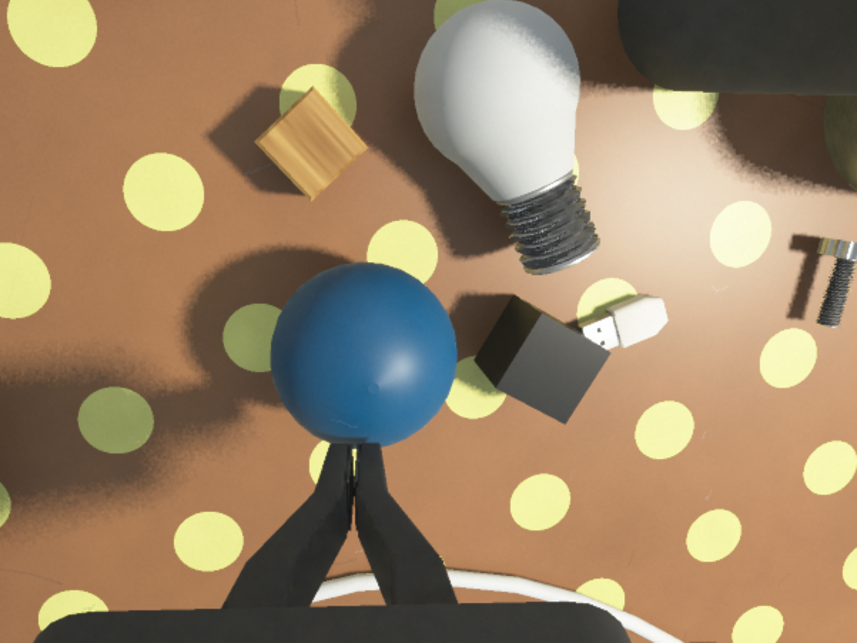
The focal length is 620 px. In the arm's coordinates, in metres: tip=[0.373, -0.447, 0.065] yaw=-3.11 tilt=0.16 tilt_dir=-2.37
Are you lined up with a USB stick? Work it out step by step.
USB stick: pixel (626, 322)
Spot straight below the gripper: (353, 448)
Error right in the picture ≈ 0.102 m
Error up in the picture ≈ 0.024 m
Picture right, in the arm's axes = (cos(yaw), sin(yaw)) = (cos(-3.11), sin(-3.11)) = (-1.000, -0.032)
Picture up, in the arm's axes = (-sin(yaw), cos(yaw)) = (0.032, -1.000)
Move = error right × picture right + error up × picture up = 0.102 × (-1.000, -0.032) + 0.024 × (0.032, -1.000) = (-0.101, -0.027) m
Goal = tip + move = (0.373, -0.447) + (-0.101, -0.027) = (0.272, -0.474) m
Distance to move = √((-0.101)² + (-0.027)²) = 0.105 m
Lined up (within 0.02 m)? 0.105 ≥ 0.02, so no
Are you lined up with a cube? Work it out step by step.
Cube: pixel (539, 359)
Spot straight below the gripper: (353, 448)
Error right in the picture ≈ 0.062 m
Error up in the picture ≈ 0.019 m
Picture right, in the arm's axes = (cos(yaw), sin(yaw)) = (cos(-3.11), sin(-3.11)) = (-1.000, -0.032)
Picture up, in the arm's axes = (-sin(yaw), cos(yaw)) = (0.032, -1.000)
Move = error right × picture right + error up × picture up = 0.062 × (-1.000, -0.032) + 0.019 × (0.032, -1.000) = (-0.061, -0.021) m
Goal = tip + move = (0.373, -0.447) + (-0.061, -0.021) = (0.312, -0.468) m
Distance to move = √((-0.061)² + (-0.021)²) = 0.065 m
Lined up (within 0.02 m)? 0.065 ≥ 0.02, so no
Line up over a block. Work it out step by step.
Block: pixel (311, 143)
Spot straight below the gripper: (353, 448)
Error right in the picture ≈ -0.008 m
Error up in the picture ≈ 0.087 m
Picture right, in the arm's axes = (cos(yaw), sin(yaw)) = (cos(-3.11), sin(-3.11)) = (-1.000, -0.032)
Picture up, in the arm's axes = (-sin(yaw), cos(yaw)) = (0.032, -1.000)
Move = error right × picture right + error up × picture up = -0.008 × (-1.000, -0.032) + 0.087 × (0.032, -1.000) = (0.011, -0.087) m
Goal = tip + move = (0.373, -0.447) + (0.011, -0.087) = (0.384, -0.534) m
Distance to move = √(0.011² + (-0.087)²) = 0.088 m
Lined up before moving (within 0.02 m)? 0.088 ≥ 0.02, so no
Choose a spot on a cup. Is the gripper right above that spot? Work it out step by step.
Cup: pixel (742, 24)
Spot straight below the gripper: (353, 448)
Error right in the picture ≈ 0.093 m
Error up in the picture ≈ 0.113 m
Picture right, in the arm's axes = (cos(yaw), sin(yaw)) = (cos(-3.11), sin(-3.11)) = (-1.000, -0.032)
Picture up, in the arm's axes = (-sin(yaw), cos(yaw)) = (0.032, -1.000)
Move = error right × picture right + error up × picture up = 0.093 × (-1.000, -0.032) + 0.113 × (0.032, -1.000) = (-0.089, -0.116) m
Goal = tip + move = (0.373, -0.447) + (-0.089, -0.116) = (0.284, -0.563) m
Distance to move = √((-0.089)² + (-0.116)²) = 0.146 m
Lined up (within 0.02 m)? 0.146 ≥ 0.02, so no
